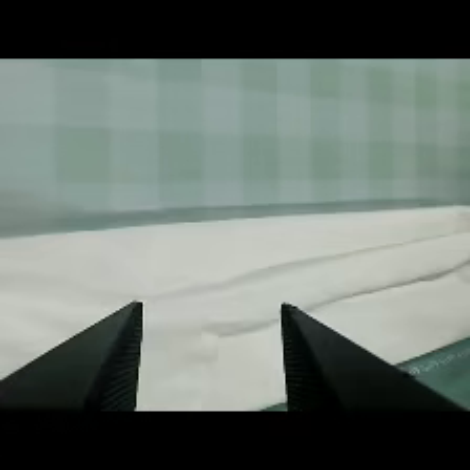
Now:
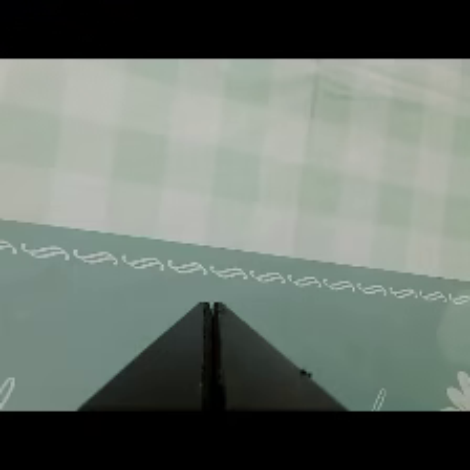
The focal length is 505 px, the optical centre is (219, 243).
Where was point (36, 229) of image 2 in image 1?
out of view
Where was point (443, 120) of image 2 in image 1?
[304, 238]
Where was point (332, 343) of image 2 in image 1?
out of view
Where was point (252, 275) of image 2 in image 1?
out of view
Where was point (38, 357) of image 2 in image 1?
out of view
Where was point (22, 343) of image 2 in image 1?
out of view
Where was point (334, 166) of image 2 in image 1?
[201, 328]
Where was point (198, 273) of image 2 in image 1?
out of view
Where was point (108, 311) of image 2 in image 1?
out of view
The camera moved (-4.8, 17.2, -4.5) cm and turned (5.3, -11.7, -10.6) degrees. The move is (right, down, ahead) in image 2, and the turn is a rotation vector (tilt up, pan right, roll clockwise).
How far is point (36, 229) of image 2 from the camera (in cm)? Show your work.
Same point in image 1: out of view, so can't triangulate
Depth ≈ 34.6 cm
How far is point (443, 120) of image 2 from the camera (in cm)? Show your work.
Same point in image 1: (304, 238)
Lens distortion: small
Corrected for the turn = (304, 238) rotated by (-5.3, 11.7, 10.6) degrees = (411, 312)
Shift in y = 312 - 120 = 192 px
Pixels from centre = 312 - 243 = 69 px
Depth = (focal length * move down - pixels from centre * move ahead) / shift = (505 * 17.2 - 69 * (-4.5)) / 192 = (8686 - (-310.5)) / 192 = 8996.5 / 192 = 46.9 cm
